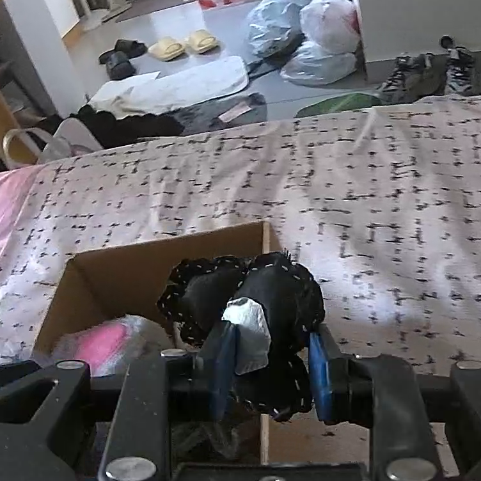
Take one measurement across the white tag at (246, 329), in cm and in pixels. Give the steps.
Physical size ≈ 2.2 cm
Edges: (238, 298), (257, 370)
Size in the image = √((257 - 238)² + (370 - 298)²) = 74 px
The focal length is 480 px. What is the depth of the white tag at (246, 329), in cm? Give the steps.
Depth = focal length × physical size / size in the image = 480 × 2.2 / 74 = 14.3 cm
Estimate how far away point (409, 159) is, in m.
0.46
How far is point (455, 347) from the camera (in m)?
0.30
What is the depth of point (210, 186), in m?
0.51
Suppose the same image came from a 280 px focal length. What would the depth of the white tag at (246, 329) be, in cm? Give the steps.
Depth = focal length × physical size / size in the image = 280 × 2.2 / 74 = 8.3 cm
